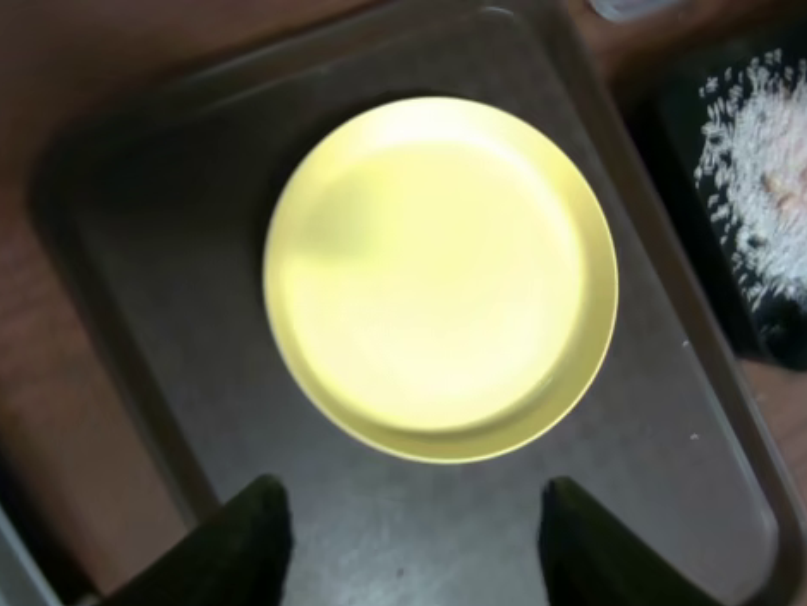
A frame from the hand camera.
What's the spacing between the jaw tips and the black tray seen at column 157, row 186 (cm)? -> Approximately 23.8 centimetres
Approach-axis distance from fingertips to the yellow plate seen at column 440, row 272, please. [cm] -> Approximately 21.1 centimetres
You're trying to reach the yellow plate seen at column 440, row 272. Move left or right? -> Right
